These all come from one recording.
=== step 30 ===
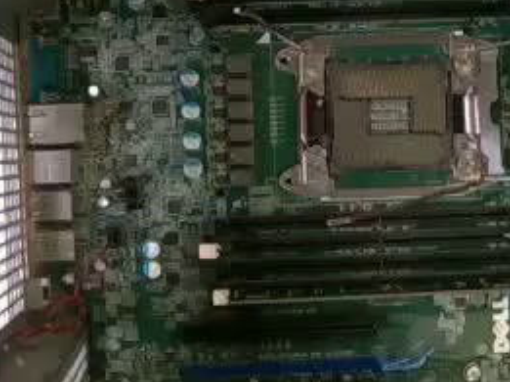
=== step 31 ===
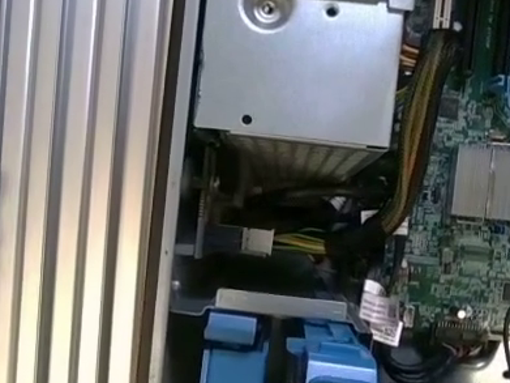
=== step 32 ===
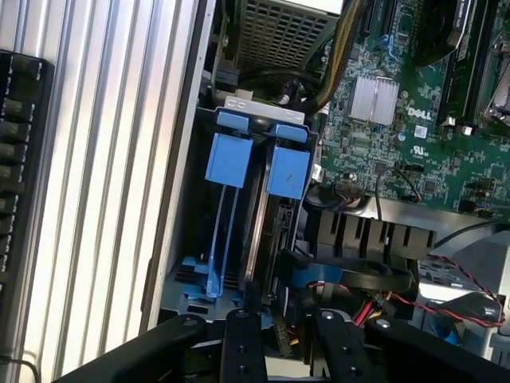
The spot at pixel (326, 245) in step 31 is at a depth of 24.1 centimeters.
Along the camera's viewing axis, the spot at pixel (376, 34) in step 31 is 16.5 centimeters out.
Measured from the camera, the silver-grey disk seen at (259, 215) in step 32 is 18.2 centimeters away.
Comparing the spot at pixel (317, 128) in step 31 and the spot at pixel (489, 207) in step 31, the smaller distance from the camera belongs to the spot at pixel (317, 128) in step 31.
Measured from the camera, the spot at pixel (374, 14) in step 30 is 35.9 centimeters away.
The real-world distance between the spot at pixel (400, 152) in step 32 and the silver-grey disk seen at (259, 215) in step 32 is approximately 21.3 centimeters.
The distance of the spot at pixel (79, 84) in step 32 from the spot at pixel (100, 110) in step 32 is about 3.1 centimeters.
